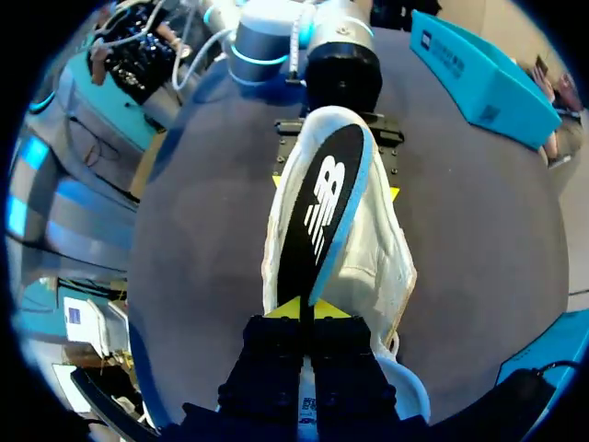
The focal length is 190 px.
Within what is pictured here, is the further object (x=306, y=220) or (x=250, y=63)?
(x=250, y=63)

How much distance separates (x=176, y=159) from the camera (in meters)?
0.294

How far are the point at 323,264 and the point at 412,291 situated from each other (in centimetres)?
14.5

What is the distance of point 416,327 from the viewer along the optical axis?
0.166 meters

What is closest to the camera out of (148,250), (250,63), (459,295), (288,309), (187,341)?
(288,309)

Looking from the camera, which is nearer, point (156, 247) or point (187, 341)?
point (187, 341)

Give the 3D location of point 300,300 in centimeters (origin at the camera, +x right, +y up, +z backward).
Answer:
(-0.4, -4.1, -10.1)

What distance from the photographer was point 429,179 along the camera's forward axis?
0.691 ft

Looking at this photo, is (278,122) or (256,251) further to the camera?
(256,251)

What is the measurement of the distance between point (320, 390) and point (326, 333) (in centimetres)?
3.0

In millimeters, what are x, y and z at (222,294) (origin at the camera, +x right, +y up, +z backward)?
(-103, -82, -208)

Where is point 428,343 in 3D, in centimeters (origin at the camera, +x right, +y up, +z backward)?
(13.5, -13.0, -15.7)

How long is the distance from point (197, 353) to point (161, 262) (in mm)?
146

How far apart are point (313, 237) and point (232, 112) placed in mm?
333

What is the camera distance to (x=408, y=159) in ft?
0.730

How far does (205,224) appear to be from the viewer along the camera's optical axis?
0.239 meters

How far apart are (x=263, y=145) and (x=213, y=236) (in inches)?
5.76

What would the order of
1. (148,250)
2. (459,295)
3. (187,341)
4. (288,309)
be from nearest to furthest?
(288,309) → (459,295) → (187,341) → (148,250)

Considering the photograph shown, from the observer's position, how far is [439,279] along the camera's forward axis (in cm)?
17.6

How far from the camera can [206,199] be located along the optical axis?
251mm

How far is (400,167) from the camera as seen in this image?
0.221 meters

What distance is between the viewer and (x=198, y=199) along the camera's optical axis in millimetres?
254

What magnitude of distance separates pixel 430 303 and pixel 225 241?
25.4cm
